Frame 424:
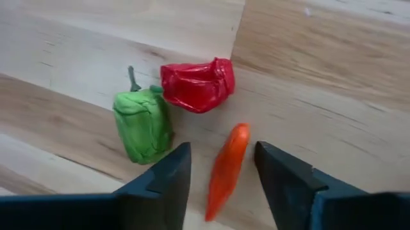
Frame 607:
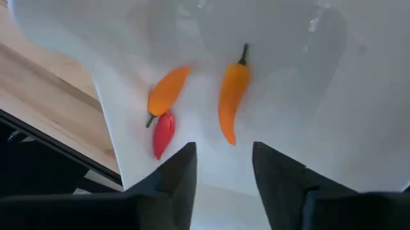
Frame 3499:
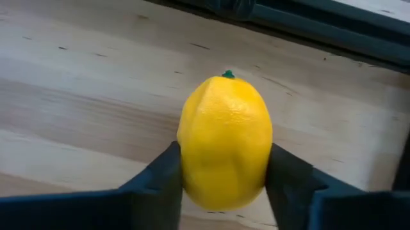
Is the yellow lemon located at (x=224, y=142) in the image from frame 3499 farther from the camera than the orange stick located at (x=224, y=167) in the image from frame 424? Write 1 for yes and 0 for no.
0
